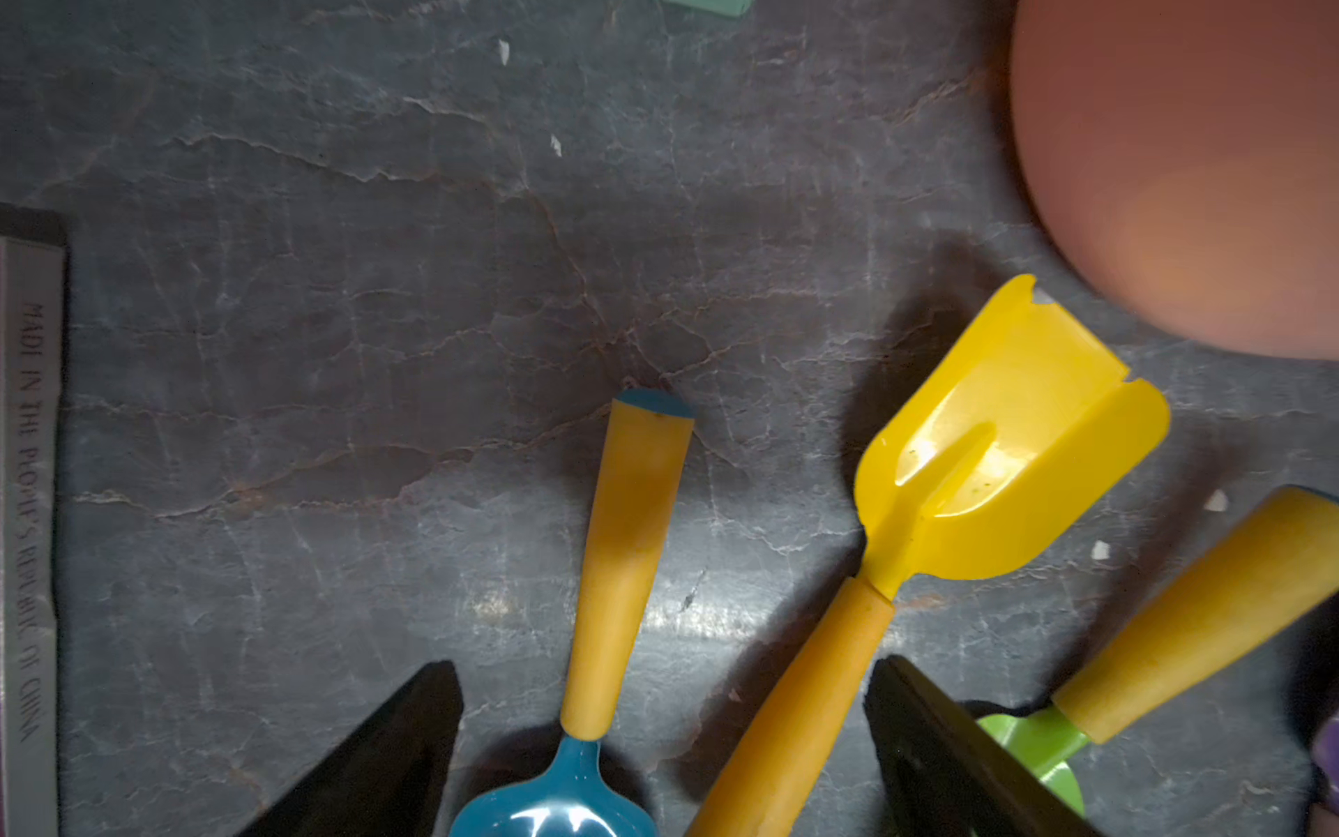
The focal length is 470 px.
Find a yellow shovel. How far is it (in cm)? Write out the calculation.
Location: (1025, 425)
Edges: (745, 734), (1100, 342)
Size in the image = √((1100 - 745)² + (734 - 342)²) = 529 px
Actual size ≈ 16.2 cm
Depth = focal length × actual size / size in the image = 470 × 16.2 / 529 = 14.4 cm
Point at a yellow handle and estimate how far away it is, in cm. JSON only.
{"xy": [764, 782], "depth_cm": 14.6}
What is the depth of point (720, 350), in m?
0.156
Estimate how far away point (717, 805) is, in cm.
14.9
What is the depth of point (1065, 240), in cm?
14.5
